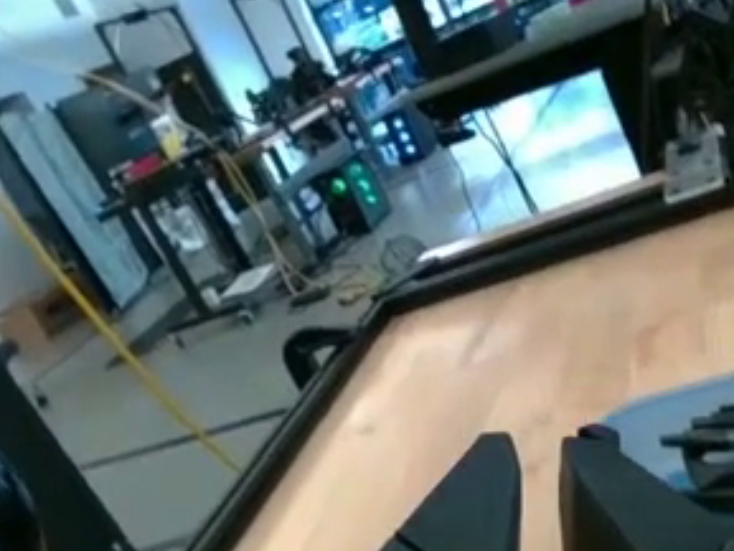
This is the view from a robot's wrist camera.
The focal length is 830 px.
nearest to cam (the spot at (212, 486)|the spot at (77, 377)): spot at (212, 486)
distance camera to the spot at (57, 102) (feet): 16.8
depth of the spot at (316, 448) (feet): 2.0
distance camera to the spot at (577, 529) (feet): 0.3
